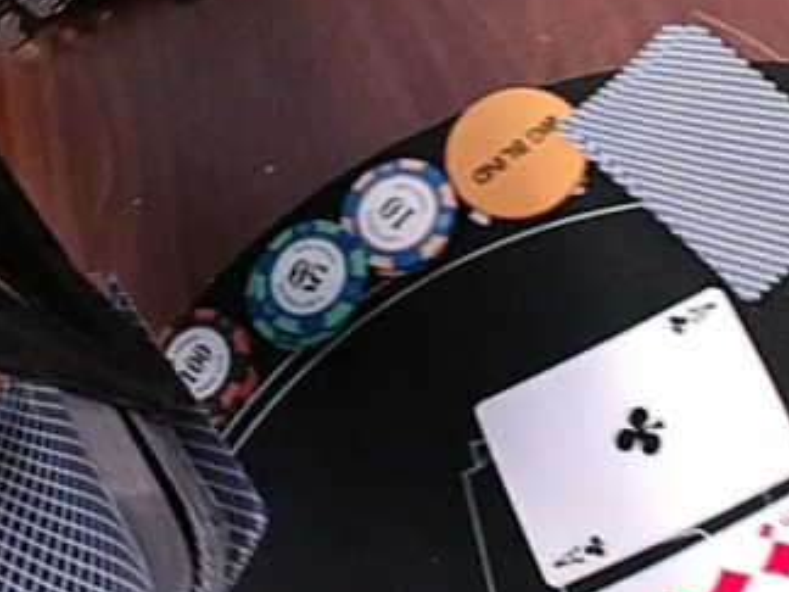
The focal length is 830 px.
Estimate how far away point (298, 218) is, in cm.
29.6
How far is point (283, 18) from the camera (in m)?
0.332
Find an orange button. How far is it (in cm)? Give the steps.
Location: (512, 166)
Endpoints: (449, 173), (567, 140)
Span in pixels = √((567 - 449)² + (173 - 140)²) = 123 px
True span ≈ 4.1 cm
Distance = focal length × true span / span in pixels = 830 × 4.1 / 123 = 27.7 cm
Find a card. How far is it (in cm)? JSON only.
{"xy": [653, 432], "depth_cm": 23.2}
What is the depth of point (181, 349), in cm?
28.5
